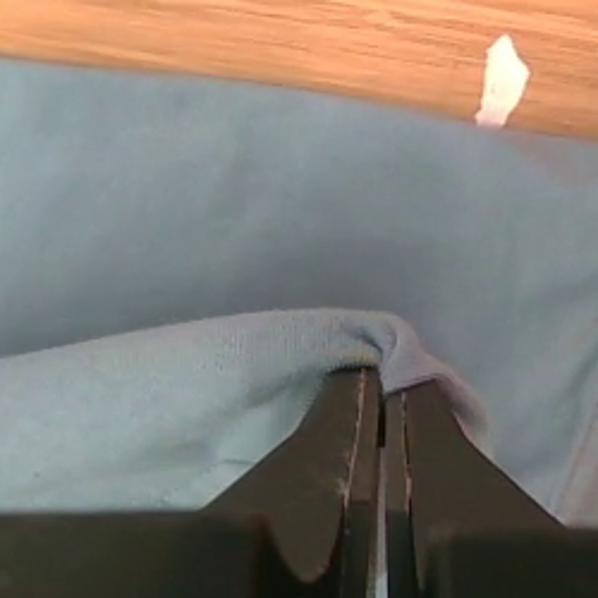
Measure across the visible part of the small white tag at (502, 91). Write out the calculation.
Actual span ≈ 2.1 cm
Endpoints: (496, 126), (512, 41)
Span in the image = √((512 - 496)² + (126 - 41)²) = 86 px
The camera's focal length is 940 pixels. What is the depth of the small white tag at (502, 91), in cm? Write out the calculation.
Depth = focal length × actual span / span in the image = 940 × 2.1 / 86 = 23.0 cm
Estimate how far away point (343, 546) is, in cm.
7.8
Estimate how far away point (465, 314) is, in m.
0.221
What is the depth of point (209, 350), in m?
0.185
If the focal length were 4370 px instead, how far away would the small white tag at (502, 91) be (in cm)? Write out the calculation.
Depth = focal length × actual span / span in the image = 4370 × 2.1 / 86 = 106.7 cm
